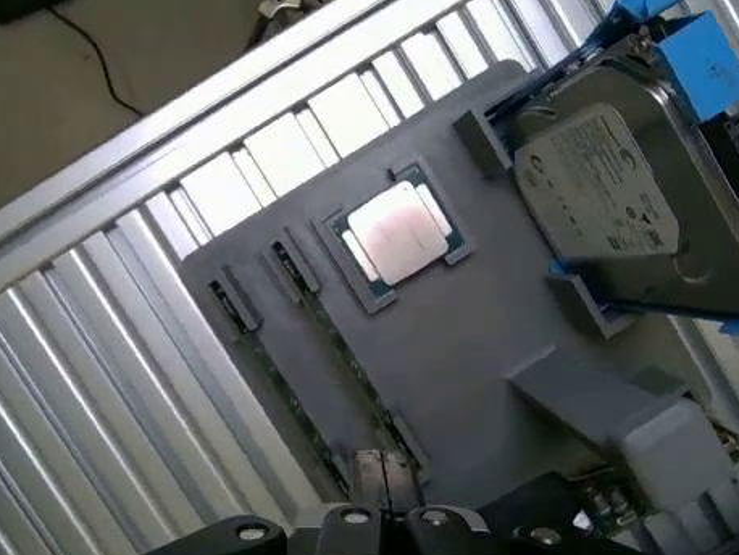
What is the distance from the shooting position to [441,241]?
32.0 cm

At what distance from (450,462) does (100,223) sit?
225 millimetres

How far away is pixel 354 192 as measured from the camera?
329 millimetres

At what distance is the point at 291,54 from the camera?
1.091ft

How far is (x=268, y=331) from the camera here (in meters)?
0.33

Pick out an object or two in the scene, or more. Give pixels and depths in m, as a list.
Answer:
- ram (338, 352): 0.333 m
- grey holder (491, 362): 0.339 m

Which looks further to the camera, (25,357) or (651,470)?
(25,357)

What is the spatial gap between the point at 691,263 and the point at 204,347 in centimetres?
23.2

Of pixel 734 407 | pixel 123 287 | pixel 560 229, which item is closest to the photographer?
pixel 560 229

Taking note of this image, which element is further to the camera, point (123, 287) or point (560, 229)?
point (123, 287)

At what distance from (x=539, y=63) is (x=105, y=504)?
334 mm

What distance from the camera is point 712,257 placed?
213 mm

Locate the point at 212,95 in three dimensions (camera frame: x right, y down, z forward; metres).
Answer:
(-0.083, -0.095, 0.330)

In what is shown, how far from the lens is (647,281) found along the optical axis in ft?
0.86

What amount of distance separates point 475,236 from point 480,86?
0.08 metres

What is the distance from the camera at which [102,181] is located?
1.089 ft

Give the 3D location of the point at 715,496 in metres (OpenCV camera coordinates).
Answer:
(0.192, 0.122, 0.362)

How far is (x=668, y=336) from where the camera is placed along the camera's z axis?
0.35 metres
